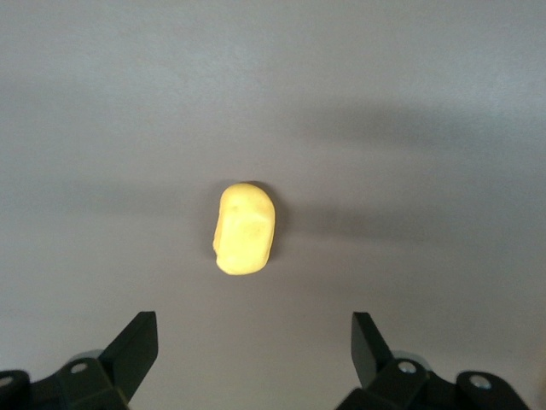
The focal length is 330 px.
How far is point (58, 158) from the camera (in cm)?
33.8
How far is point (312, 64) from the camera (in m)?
0.293
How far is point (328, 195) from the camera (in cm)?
32.9
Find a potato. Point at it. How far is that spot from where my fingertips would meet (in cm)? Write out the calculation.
Where the fingertips would meet: at (254, 333), depth ≈ 16.4 cm
Potato: at (245, 230), depth ≈ 29.7 cm
Ahead = object depth − fingertip depth = 29.7 − 16.4 = 13.3 cm
Right of the fingertips ≈ -1.7 cm
Down from the fingertips ≈ -4.3 cm
Distance = √(ahead² + right² + down²) = √(13.3² + (-1.7)² + (-4.3)²) = 14.1 cm
